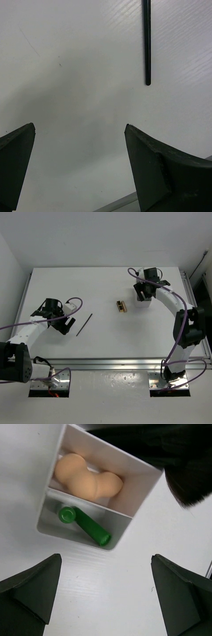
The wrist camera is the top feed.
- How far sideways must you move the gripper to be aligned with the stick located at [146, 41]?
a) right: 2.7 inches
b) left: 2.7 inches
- a) right: 2.7 inches
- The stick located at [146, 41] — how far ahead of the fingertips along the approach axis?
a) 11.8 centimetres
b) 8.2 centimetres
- b) 8.2 centimetres
